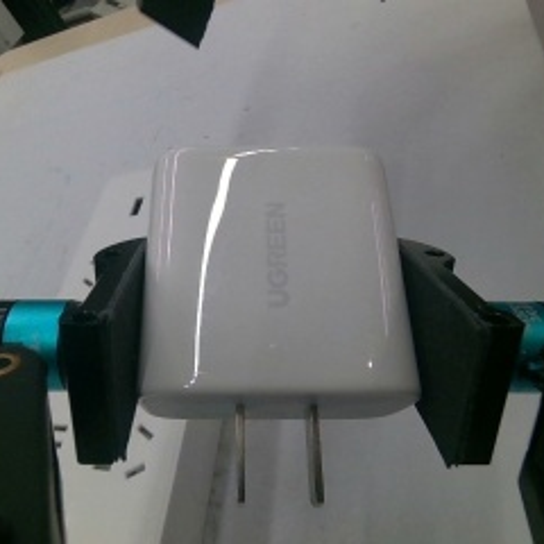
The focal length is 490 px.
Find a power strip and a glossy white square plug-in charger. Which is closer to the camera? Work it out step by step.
Power strip: pixel (134, 502), depth ≈ 16.0 cm
Glossy white square plug-in charger: pixel (279, 329), depth ≈ 8.9 cm
Compare the depths: 8.9 < 16.0
Closer to the camera: glossy white square plug-in charger
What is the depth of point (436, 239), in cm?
21.7
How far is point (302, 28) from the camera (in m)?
0.384
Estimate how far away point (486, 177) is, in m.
0.227
